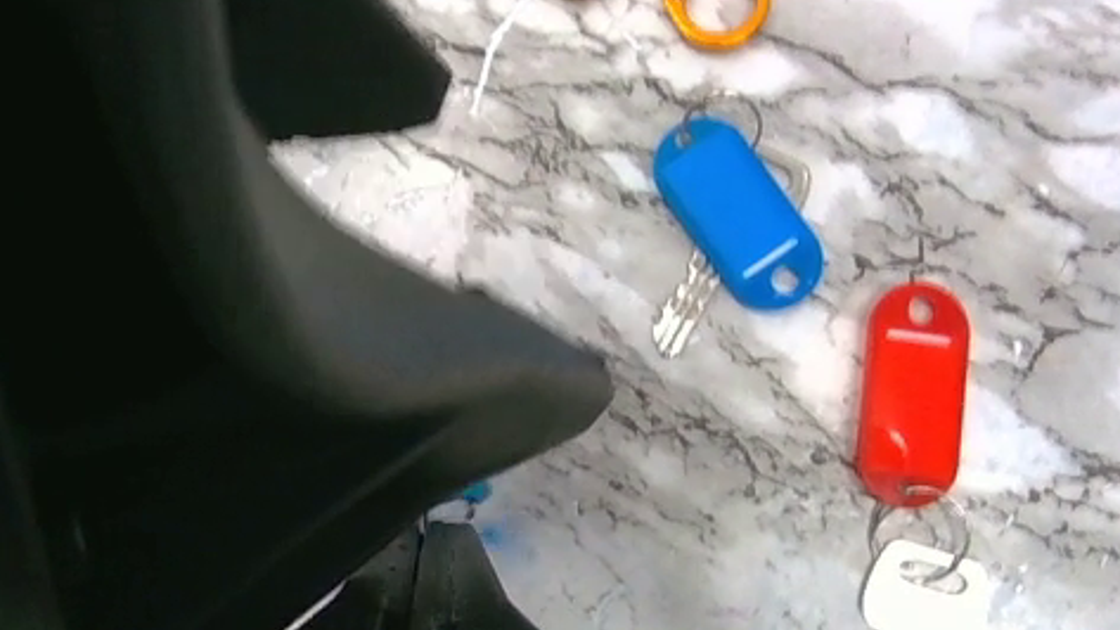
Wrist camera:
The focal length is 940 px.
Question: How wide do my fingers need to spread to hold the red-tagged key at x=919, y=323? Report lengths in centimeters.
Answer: 2.2 centimeters

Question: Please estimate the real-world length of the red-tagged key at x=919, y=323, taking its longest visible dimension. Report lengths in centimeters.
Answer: 4.9 centimeters

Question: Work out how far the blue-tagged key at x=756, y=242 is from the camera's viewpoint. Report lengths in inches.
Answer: 8.2 inches

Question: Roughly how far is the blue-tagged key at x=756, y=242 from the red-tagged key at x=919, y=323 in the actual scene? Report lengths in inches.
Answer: 1.5 inches

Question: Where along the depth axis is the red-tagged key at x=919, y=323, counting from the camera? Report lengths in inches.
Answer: 7.9 inches

